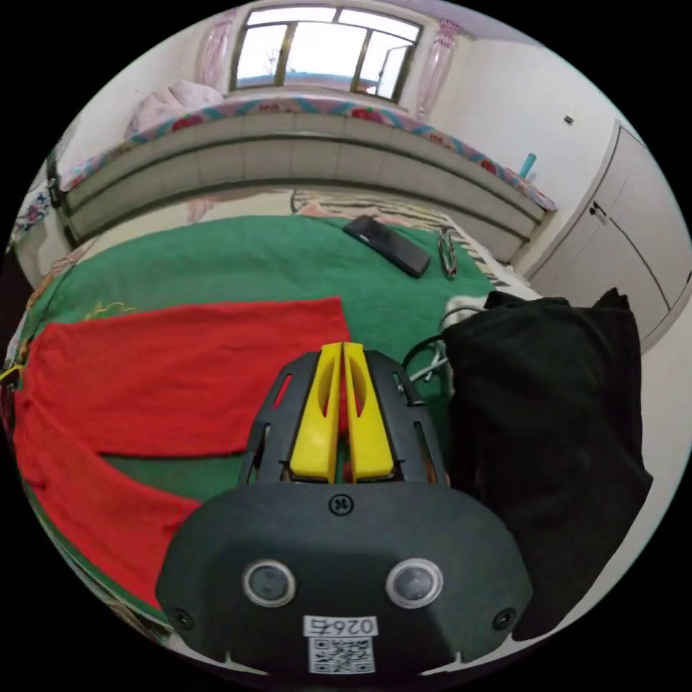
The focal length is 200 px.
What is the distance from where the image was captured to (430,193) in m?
1.00

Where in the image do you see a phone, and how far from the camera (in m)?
[385,246], 0.394 m

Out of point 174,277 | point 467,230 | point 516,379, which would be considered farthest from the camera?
point 467,230

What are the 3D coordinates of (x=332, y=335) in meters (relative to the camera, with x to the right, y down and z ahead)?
(-0.021, -0.021, 0.273)

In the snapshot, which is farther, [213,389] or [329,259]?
[329,259]

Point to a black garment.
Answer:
(547, 447)

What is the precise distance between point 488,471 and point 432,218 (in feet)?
2.49

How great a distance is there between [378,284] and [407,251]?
0.440ft

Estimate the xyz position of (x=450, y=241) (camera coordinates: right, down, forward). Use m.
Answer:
(0.264, -0.284, 0.441)

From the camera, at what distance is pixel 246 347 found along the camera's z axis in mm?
239

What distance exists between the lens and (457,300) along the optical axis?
32.2 cm

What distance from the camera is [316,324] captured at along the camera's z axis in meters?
0.28

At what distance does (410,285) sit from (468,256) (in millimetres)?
281

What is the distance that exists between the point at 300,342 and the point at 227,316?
0.365ft

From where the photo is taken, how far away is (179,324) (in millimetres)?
224

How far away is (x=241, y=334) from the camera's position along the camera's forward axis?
0.808ft

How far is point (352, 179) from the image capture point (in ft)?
2.94

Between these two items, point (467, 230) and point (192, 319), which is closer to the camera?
point (192, 319)

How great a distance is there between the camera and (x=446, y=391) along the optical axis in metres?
0.27
